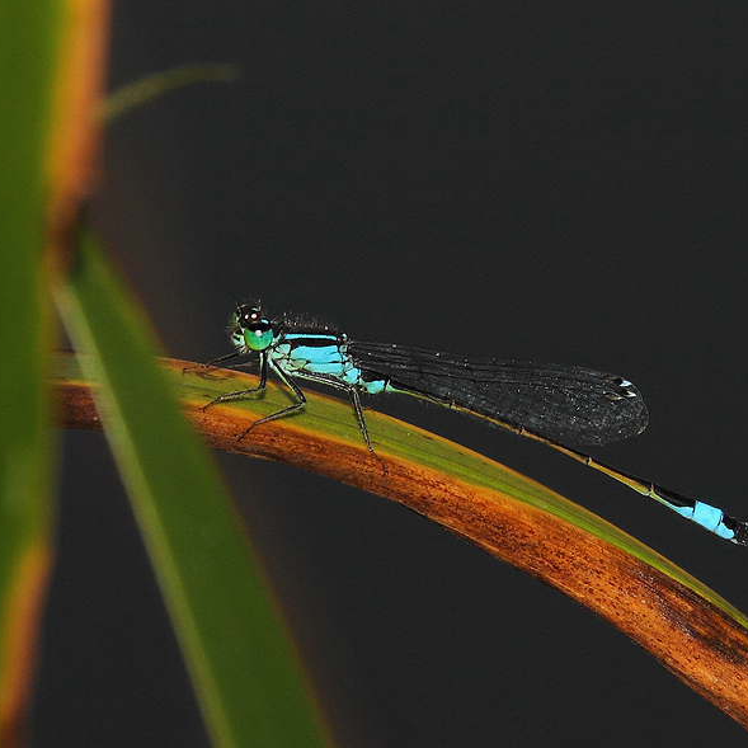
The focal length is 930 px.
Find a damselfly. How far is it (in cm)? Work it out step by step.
Location: (465, 389)
Edge pixels: (233, 332), (743, 522)
Size in the image = √((743 - 233)² + (522 - 332)²) = 544 px
Actual size ≈ 3.1 cm
Distance from the camera = focal length × actual size / size in the image = 930 × 3.1 / 544 = 5.3 cm
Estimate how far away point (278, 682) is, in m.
0.016
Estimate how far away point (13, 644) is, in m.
0.016
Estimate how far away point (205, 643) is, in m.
0.016
